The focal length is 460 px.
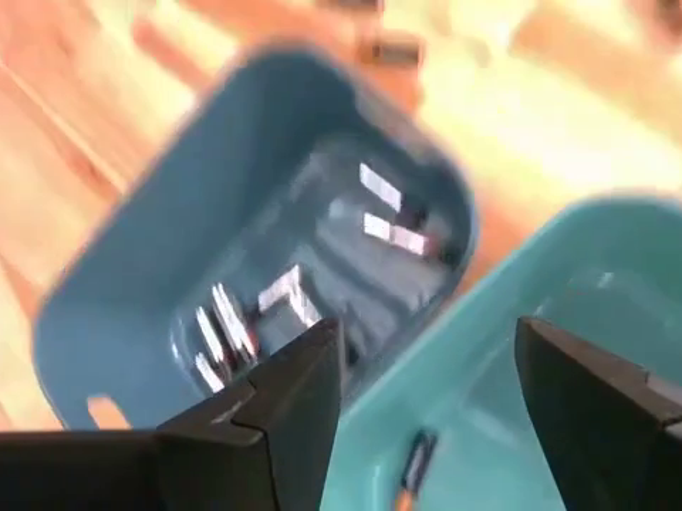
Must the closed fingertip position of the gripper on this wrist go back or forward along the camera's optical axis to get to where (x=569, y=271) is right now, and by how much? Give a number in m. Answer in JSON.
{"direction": "forward", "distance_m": 0.107}

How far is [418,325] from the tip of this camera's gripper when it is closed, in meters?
0.132

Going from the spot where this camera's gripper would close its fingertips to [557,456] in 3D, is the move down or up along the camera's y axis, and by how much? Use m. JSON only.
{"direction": "down", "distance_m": 0.019}

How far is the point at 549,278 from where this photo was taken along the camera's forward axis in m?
0.211

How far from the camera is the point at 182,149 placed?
0.775ft

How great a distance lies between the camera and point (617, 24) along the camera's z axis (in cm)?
22.8

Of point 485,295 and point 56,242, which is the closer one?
point 485,295

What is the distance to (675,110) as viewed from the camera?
0.211 m

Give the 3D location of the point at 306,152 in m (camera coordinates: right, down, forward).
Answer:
(-0.020, -0.062, 0.281)

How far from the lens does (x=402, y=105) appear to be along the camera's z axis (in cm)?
27.0

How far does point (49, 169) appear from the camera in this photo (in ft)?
1.246

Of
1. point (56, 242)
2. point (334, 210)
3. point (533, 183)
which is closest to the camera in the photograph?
point (533, 183)

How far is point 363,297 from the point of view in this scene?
0.852 ft

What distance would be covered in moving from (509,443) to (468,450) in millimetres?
21

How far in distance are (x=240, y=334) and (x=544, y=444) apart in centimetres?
22.2

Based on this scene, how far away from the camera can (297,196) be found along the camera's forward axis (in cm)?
28.7

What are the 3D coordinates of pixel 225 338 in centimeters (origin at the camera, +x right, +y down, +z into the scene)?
(-6.9, 5.0, 28.9)

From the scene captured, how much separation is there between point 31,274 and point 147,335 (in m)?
0.136

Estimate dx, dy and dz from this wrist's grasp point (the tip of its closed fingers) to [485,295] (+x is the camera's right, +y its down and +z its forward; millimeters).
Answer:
(31, -4, 58)

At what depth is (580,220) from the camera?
16.2 cm

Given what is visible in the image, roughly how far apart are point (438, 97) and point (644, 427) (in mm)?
236

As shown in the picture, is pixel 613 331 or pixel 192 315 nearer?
pixel 613 331

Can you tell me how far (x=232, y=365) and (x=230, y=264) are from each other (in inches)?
2.44

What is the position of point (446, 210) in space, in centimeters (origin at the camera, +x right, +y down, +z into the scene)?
(5.8, -2.4, 24.6)

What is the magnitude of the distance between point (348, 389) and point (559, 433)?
18.2 centimetres

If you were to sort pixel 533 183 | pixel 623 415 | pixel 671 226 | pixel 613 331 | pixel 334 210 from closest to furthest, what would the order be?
1. pixel 623 415
2. pixel 671 226
3. pixel 613 331
4. pixel 533 183
5. pixel 334 210

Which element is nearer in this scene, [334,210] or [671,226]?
[671,226]
